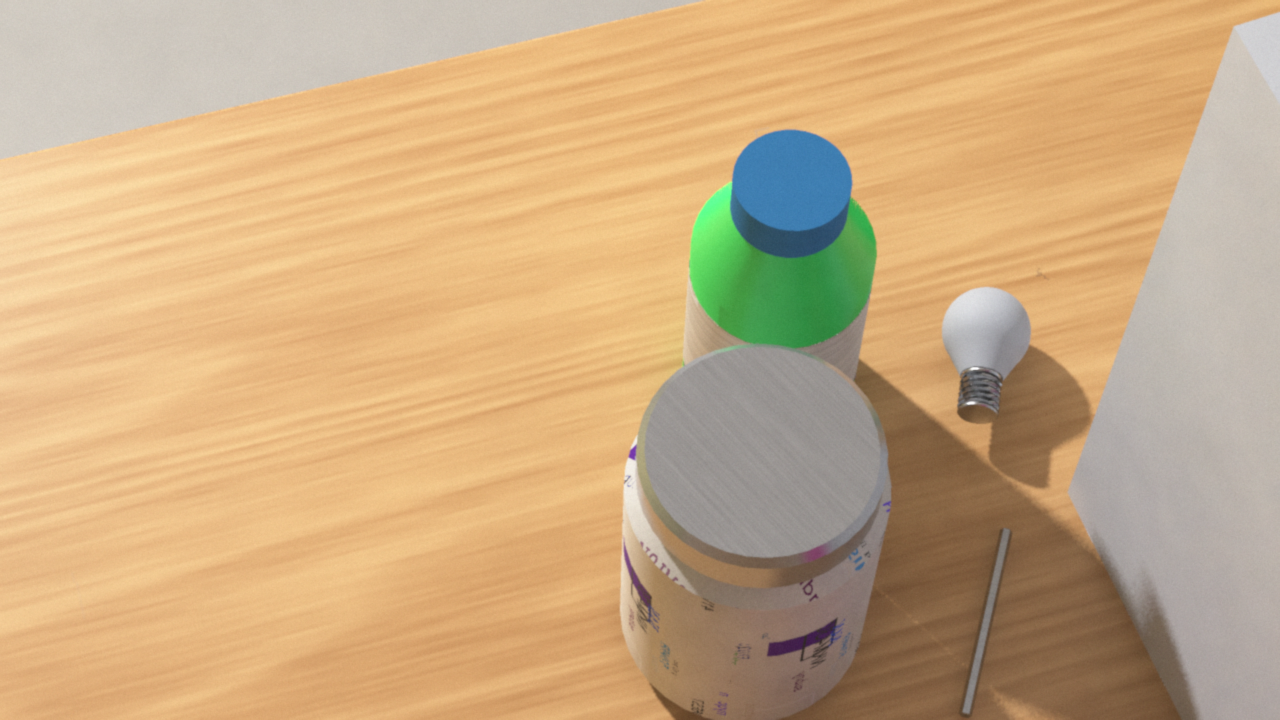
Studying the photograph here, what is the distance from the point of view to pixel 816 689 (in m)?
0.709

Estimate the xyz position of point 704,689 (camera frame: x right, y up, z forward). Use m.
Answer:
(0.017, -0.085, 0.699)

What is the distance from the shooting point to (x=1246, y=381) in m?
0.613

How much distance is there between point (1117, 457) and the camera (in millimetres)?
708

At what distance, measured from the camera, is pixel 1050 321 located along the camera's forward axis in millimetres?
782

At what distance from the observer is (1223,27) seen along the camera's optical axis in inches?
32.81

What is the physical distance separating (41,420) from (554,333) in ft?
0.480

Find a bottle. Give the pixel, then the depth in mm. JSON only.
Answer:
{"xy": [782, 255], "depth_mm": 680}

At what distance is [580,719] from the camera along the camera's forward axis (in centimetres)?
72.1

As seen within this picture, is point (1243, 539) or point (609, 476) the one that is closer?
point (1243, 539)

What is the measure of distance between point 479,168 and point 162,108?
112.2 centimetres

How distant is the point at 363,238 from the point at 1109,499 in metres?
0.229

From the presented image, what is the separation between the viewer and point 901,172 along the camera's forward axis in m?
0.806

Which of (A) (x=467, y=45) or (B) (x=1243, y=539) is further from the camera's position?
(A) (x=467, y=45)

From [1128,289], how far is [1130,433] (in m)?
0.103

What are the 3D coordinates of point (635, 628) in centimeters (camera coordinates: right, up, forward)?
(-0.1, -7.0, 70.4)

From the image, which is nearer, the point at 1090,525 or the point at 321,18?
the point at 1090,525

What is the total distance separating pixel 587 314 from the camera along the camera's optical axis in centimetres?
78.0
